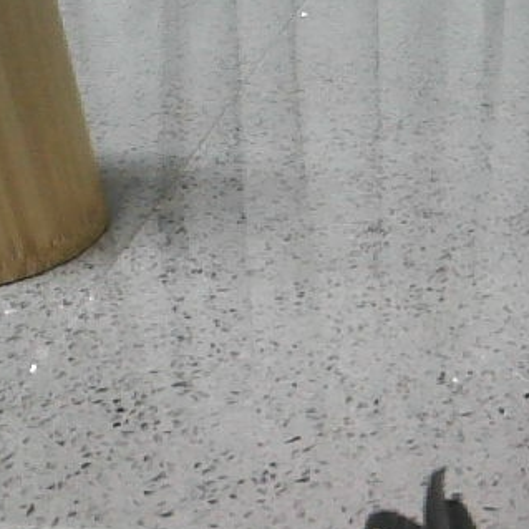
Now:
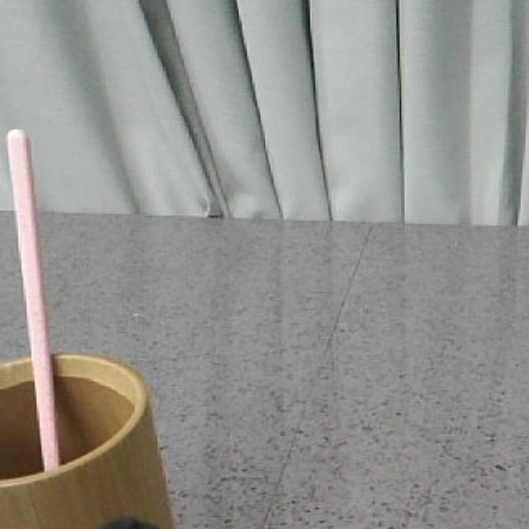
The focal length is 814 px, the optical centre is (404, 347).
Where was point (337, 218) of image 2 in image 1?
out of view
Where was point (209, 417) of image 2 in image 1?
[141, 72]
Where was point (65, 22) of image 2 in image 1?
out of view
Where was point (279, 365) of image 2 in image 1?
[226, 39]
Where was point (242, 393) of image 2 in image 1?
[181, 58]
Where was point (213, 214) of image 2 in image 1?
out of view
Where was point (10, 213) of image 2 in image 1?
out of view
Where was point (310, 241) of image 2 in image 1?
out of view
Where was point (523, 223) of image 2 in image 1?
out of view
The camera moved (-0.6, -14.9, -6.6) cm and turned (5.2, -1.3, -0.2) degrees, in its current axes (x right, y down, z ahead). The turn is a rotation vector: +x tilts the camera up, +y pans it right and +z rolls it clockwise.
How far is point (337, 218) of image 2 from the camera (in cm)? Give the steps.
Same point in image 1: out of view, so can't triangulate
Estimated depth ≈ 79.2 cm
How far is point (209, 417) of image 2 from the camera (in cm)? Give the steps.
Same point in image 1: (141, 72)
Lens distortion: small
Without the rotation = (141, 72) rotated by (-5.2, 1.3, 0.2) degrees = (169, 153)
Disparity in y = 153 − 417 = -264 px
Pixels from centre = 153 − 347 = -194 px
Depth = (focal length × move down − pixels from centre × move ahead) ÷ disparity = (814 × (-14.9) − (-194) × (-6.6)) ÷ (-264) = (-12128.6 − 1280.4) ÷ (-264) = -13409 ÷ (-264) = 50.8 cm
